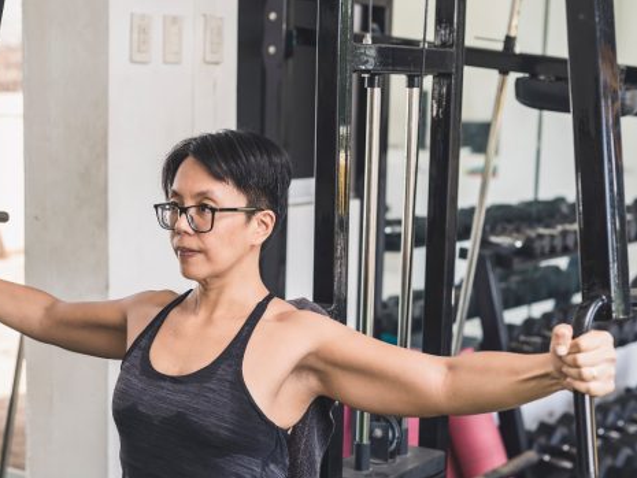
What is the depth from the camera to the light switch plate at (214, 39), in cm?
313.9
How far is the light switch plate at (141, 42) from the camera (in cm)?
293.0
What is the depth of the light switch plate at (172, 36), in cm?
301.8
